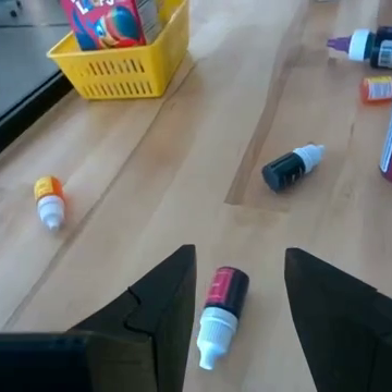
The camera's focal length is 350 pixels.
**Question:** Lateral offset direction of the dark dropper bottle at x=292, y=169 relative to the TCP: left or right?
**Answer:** right

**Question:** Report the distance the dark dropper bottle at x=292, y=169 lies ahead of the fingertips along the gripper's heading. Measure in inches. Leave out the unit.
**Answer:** 4.8

